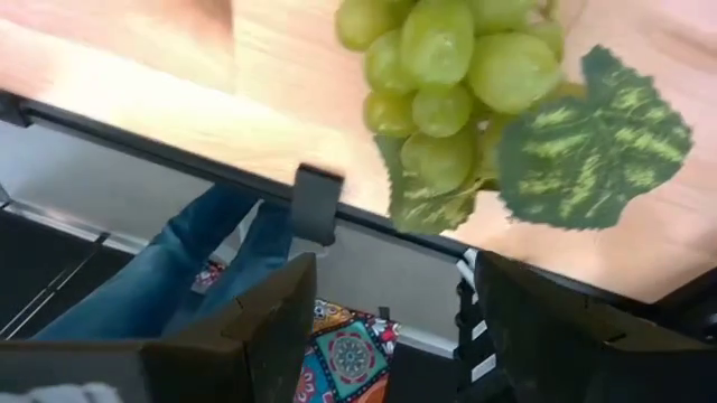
Q: how far away is pixel column 691, row 246 from the camera in this shot
Answer in metres. Just the number.
A: 0.172
Q: Does the gap between the lens and pixel column 690, row 46 exceed 0.2 meters? Answer yes or no.
A: No.
Q: Now find how far pixel column 325, row 136 is from pixel column 15, row 286. Answer in metres. Just the number.
A: 2.204
